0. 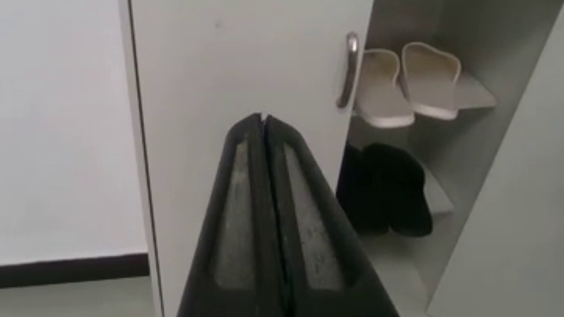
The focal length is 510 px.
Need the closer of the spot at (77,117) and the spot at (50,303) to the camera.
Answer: That would be the spot at (77,117).
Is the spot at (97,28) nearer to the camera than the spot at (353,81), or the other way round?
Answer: That's the spot at (353,81).
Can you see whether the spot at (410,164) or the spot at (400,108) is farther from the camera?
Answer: The spot at (410,164), it's more distant.
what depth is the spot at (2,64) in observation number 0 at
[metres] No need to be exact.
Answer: Close to 0.78 m.
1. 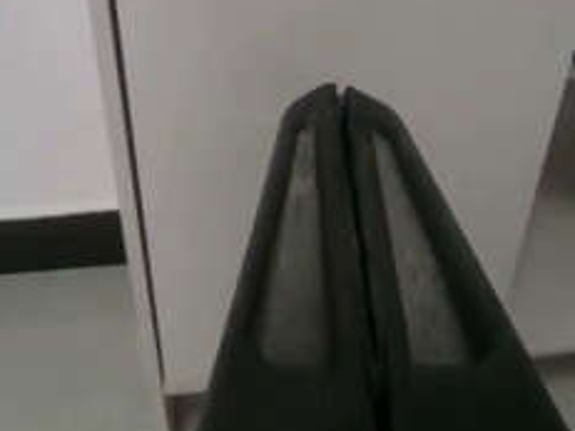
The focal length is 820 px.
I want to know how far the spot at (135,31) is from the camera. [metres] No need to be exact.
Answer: Somewhere near 0.39 m.
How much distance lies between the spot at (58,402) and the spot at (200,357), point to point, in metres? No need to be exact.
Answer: approx 0.27 m
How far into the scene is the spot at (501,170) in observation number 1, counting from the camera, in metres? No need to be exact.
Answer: 0.51 m.
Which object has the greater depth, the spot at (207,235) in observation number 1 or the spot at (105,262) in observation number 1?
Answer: The spot at (105,262) in observation number 1 is further.
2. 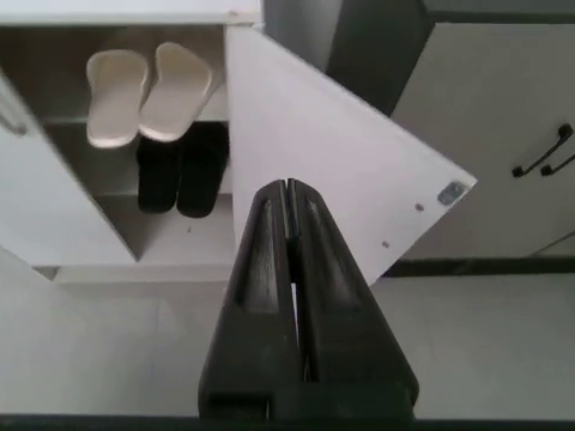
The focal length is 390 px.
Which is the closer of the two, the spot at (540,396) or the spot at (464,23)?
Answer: The spot at (464,23) is closer to the camera.
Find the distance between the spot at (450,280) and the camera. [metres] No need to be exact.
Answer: About 1.20 m.
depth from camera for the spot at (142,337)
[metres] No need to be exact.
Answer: Close to 1.05 m.
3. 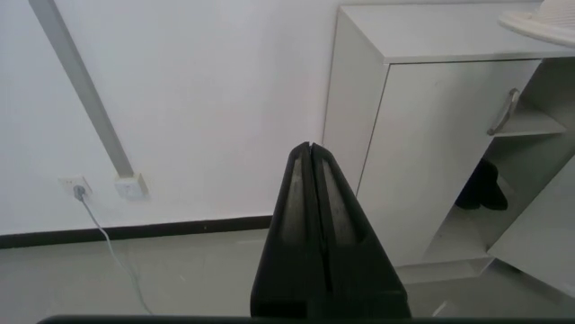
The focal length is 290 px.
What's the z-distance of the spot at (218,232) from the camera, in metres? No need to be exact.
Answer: Estimated at 1.11 m.
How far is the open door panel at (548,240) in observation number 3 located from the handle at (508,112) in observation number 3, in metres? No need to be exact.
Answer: I'd say 0.52 m.
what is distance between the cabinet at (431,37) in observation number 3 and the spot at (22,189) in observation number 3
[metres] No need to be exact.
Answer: ~1.15 m
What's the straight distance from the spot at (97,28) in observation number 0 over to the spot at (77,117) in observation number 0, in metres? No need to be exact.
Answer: Close to 0.18 m.
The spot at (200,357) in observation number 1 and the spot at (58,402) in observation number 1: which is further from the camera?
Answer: The spot at (58,402) in observation number 1 is deeper.
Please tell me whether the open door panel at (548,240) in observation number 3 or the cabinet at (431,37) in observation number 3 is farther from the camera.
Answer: That's the open door panel.
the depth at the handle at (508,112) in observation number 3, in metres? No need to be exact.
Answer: Estimated at 0.51 m.
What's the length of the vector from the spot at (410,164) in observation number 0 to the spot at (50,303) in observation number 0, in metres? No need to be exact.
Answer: Close to 0.81 m.
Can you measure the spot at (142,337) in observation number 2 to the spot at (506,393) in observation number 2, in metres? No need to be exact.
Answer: I get 1.01 m.
